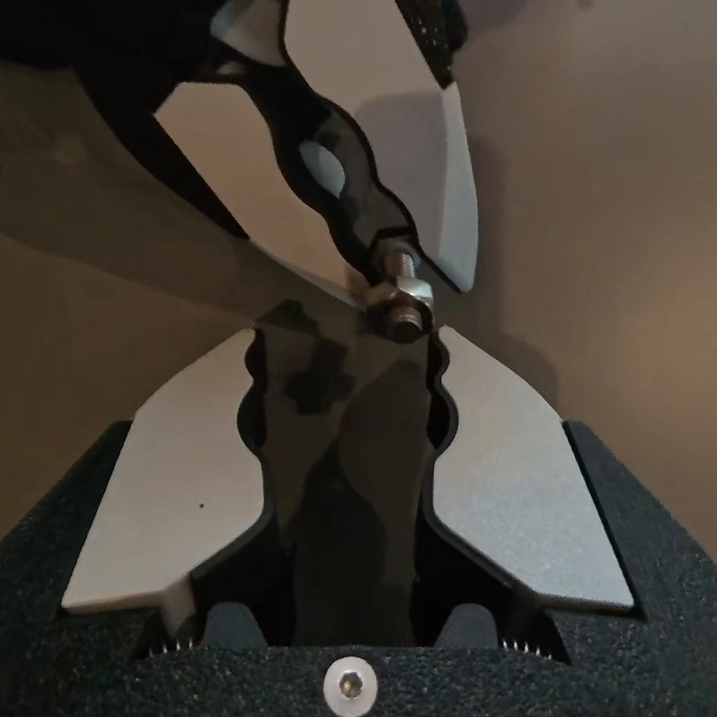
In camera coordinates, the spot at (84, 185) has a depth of 185 millimetres.
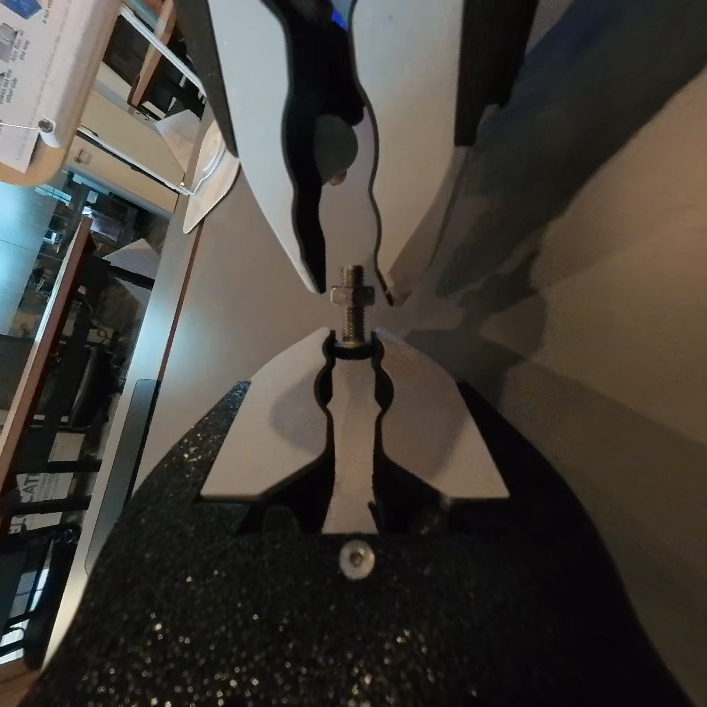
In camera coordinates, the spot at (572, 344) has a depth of 107 millimetres.
